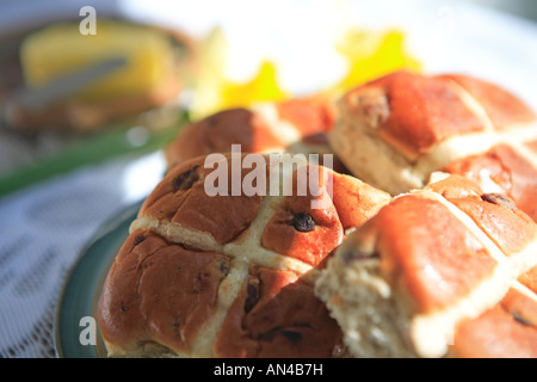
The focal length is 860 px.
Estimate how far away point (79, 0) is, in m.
0.574
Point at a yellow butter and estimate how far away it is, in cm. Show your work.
Pixel: (94, 49)
Endpoints: (20, 54), (173, 60)
Size in the image = sqrt((173 - 20)**2 + (60 - 54)**2) = 153 px
Real size ~ 9.0 cm
Depth = focal length * real size / size in the image = 860 * 9.0 / 153 = 50.6 cm
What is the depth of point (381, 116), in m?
0.283
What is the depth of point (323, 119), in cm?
33.0
